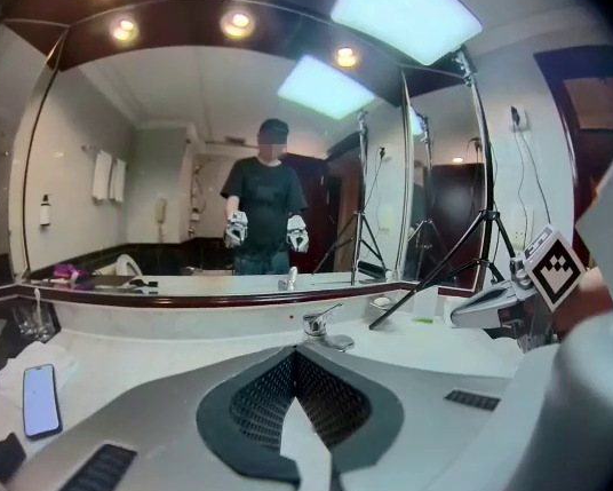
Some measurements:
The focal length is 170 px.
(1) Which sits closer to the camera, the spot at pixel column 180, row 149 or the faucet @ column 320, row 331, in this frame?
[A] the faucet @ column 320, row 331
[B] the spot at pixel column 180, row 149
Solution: [A] the faucet @ column 320, row 331
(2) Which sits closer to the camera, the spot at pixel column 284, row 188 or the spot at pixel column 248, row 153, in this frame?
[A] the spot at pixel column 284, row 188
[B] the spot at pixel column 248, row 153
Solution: [A] the spot at pixel column 284, row 188
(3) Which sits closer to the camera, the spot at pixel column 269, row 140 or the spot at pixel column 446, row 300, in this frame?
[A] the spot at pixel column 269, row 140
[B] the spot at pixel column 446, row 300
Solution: [B] the spot at pixel column 446, row 300
